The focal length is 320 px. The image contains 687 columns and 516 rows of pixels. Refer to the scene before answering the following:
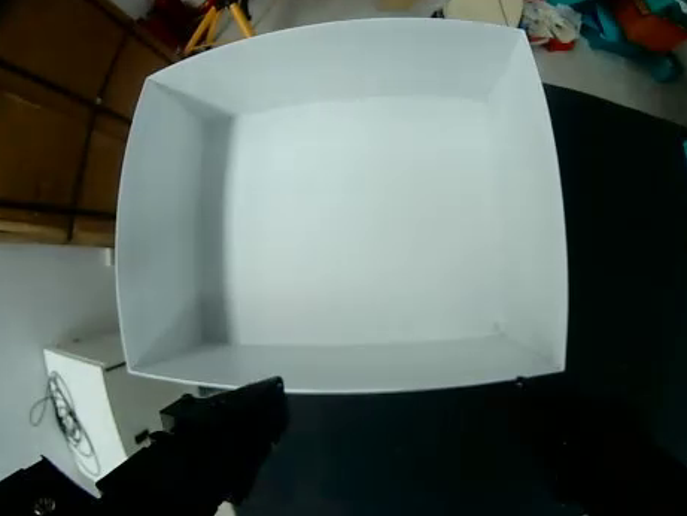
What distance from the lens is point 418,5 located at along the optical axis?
1.04 m

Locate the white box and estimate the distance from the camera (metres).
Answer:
(346, 205), 0.349 metres

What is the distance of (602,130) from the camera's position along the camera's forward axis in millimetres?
303

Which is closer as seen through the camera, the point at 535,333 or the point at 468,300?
the point at 535,333

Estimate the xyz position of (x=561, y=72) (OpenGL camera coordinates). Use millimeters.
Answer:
(940, 883, -999)

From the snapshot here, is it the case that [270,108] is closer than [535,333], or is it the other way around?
[535,333]

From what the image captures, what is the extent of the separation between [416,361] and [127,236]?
292mm

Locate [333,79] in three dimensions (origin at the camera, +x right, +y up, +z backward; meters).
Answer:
(-0.019, 0.196, -0.309)

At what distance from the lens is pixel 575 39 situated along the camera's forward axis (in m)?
0.93

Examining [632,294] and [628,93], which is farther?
[628,93]

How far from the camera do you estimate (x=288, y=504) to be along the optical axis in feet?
1.16

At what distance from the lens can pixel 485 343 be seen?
289 millimetres

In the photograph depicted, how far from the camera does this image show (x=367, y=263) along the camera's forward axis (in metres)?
0.34

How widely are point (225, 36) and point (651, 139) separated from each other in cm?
174.1

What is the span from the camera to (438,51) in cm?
24.5

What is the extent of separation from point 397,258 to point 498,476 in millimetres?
324

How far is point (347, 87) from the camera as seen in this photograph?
0.32 metres

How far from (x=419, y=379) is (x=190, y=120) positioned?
1.263ft
